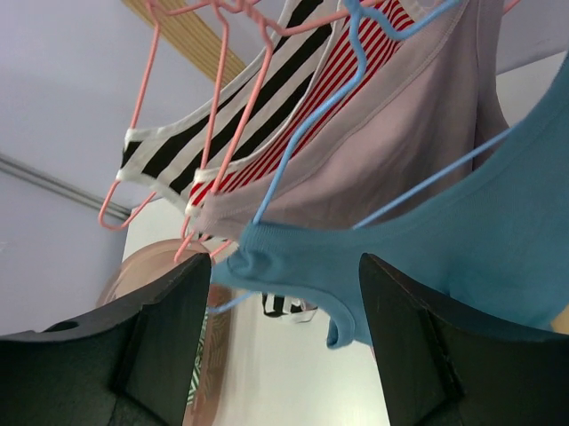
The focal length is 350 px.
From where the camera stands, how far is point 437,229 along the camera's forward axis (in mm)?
279

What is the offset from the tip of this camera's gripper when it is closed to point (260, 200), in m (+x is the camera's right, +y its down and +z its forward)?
(-0.020, -0.033, 0.137)

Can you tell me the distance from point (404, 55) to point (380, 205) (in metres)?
0.154

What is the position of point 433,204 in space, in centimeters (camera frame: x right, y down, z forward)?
(10.7, -0.9, 25.5)

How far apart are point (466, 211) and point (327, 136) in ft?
0.398

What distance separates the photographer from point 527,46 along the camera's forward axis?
582mm

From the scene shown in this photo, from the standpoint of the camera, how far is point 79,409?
2.39 inches

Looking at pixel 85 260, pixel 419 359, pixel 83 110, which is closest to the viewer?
pixel 419 359

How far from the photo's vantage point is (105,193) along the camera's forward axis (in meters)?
0.978

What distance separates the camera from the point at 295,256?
244 mm

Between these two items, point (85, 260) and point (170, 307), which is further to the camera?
point (85, 260)

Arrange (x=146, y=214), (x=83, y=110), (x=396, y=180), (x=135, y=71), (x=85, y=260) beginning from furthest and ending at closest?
(x=146, y=214), (x=85, y=260), (x=83, y=110), (x=135, y=71), (x=396, y=180)

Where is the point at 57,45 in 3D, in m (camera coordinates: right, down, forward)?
(-0.371, -0.276, 0.553)

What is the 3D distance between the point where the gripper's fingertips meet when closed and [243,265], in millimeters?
88

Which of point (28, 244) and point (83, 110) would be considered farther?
point (28, 244)

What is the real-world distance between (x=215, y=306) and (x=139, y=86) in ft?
1.420

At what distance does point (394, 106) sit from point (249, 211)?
0.466ft

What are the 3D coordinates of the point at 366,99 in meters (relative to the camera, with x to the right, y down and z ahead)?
(0.060, -0.090, 0.266)

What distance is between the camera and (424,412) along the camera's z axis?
8.2cm

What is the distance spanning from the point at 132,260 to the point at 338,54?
686 mm

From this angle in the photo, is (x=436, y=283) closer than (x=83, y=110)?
Yes

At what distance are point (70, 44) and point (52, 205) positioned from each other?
50.2 cm

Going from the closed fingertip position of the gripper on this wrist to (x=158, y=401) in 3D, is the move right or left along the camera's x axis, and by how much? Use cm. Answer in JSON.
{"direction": "left", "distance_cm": 3.3}

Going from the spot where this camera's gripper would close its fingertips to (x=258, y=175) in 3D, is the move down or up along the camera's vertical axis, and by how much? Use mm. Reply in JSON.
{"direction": "up", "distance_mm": 55}

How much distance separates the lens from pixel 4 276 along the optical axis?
769mm

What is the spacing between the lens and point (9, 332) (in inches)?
29.66

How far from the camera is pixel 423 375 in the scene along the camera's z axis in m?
0.082
